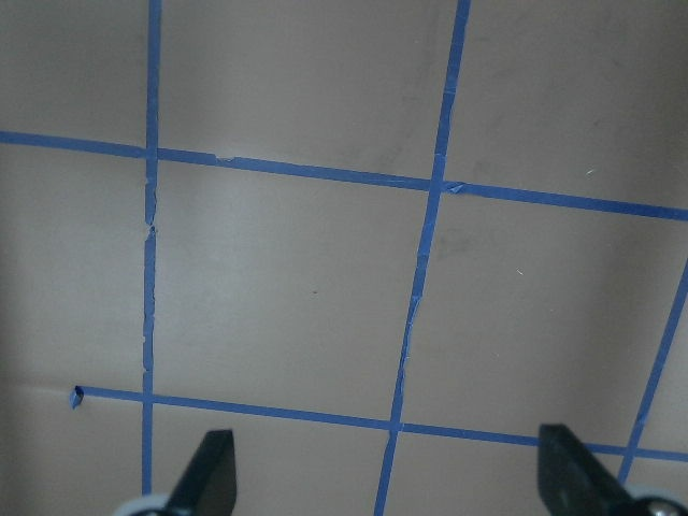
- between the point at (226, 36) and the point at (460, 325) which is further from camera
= point at (460, 325)
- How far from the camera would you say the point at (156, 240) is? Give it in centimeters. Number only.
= 44.3
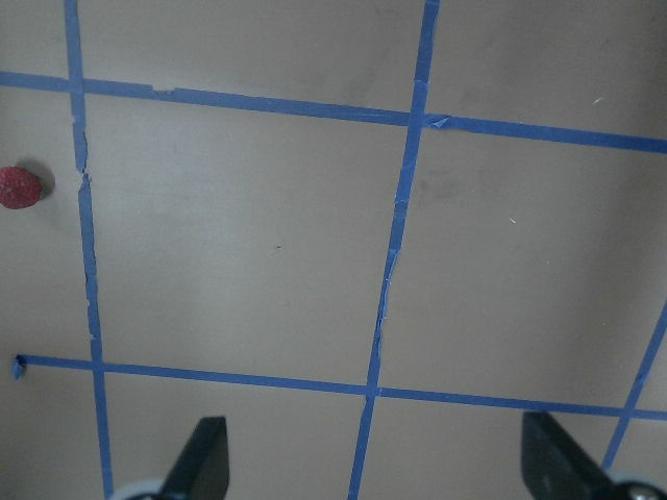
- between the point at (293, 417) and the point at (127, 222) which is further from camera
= point at (293, 417)
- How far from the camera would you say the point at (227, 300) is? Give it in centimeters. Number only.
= 40.2
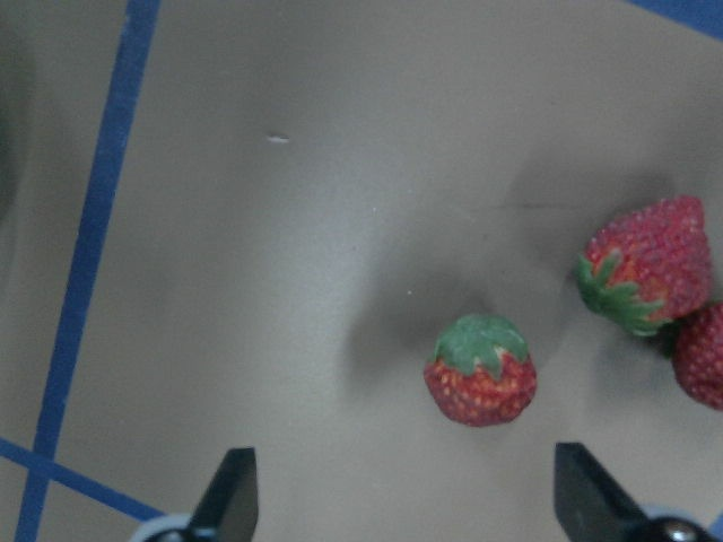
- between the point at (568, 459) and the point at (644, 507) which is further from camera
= point at (644, 507)
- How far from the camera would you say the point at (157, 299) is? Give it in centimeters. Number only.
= 18.2
